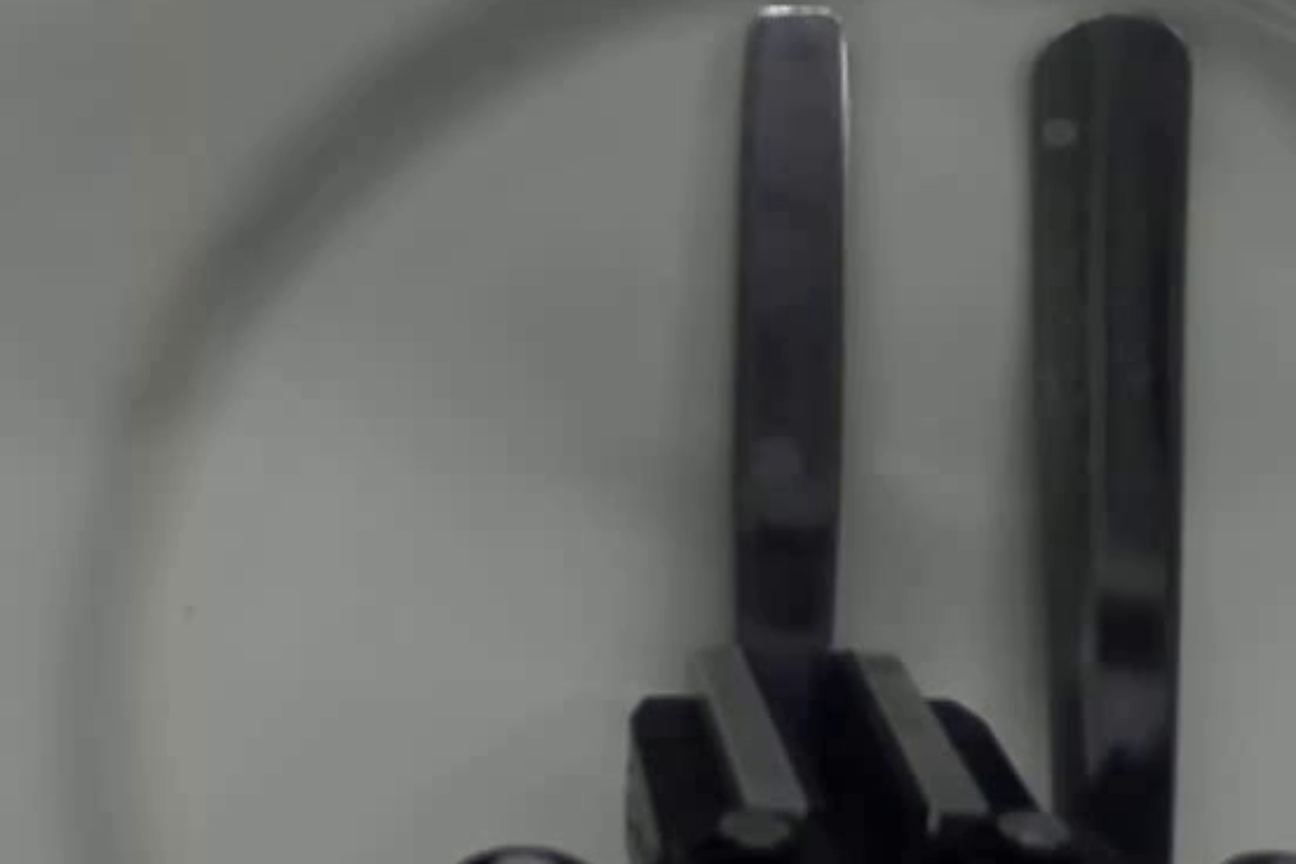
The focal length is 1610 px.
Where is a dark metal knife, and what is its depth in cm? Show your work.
Position in the image: (794, 264)
Edges: (730, 371), (843, 374)
Span in the image = √((843 - 730)² + (374 - 371)²) = 113 px
Real span ≈ 1.2 cm
Depth = focal length × real span / span in the image = 1610 × 1.2 / 113 = 17.1 cm
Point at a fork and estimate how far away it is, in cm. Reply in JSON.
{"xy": [1111, 289], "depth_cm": 17.5}
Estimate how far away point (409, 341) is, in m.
0.181
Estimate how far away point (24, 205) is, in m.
0.180
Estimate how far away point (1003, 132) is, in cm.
18.3
